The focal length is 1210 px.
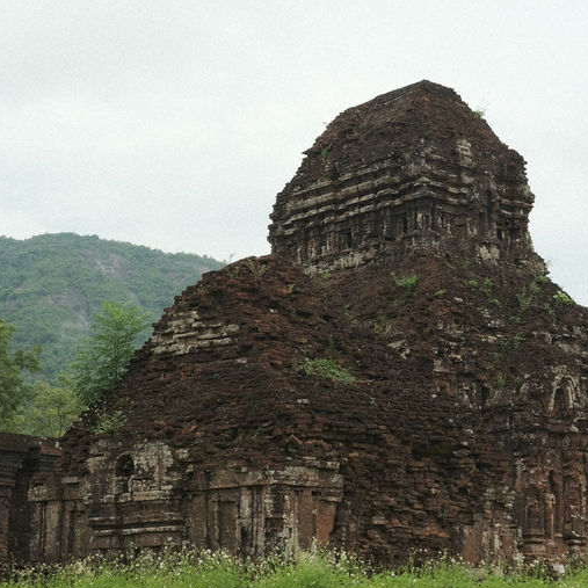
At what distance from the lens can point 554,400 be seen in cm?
2405

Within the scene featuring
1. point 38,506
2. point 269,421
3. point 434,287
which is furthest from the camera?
point 434,287

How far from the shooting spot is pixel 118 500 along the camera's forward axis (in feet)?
59.0

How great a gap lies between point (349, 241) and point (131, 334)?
6.28m

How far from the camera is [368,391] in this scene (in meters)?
18.2

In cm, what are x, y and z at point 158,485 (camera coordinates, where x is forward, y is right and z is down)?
(1753, -196, 277)

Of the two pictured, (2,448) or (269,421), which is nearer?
(269,421)

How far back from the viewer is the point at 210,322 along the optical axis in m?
18.7

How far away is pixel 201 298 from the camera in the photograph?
1893 centimetres

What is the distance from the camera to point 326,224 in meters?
27.8

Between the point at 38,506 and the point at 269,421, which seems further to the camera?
the point at 38,506

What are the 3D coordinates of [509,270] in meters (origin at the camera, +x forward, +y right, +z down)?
(26.43, 4.72, -0.51)

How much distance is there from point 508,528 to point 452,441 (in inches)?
82.3

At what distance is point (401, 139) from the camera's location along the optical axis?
26.7m

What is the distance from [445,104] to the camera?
90.1 ft

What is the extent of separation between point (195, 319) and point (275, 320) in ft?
4.48

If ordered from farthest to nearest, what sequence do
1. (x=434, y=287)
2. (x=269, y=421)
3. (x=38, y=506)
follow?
(x=434, y=287)
(x=38, y=506)
(x=269, y=421)

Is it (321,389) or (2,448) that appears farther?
(2,448)

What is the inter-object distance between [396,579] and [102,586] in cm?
346

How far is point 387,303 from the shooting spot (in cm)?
2445

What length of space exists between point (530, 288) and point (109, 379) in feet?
30.6

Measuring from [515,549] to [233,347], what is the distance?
19.2ft

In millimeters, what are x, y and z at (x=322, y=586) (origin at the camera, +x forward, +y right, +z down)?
(12733, 304, 3062)
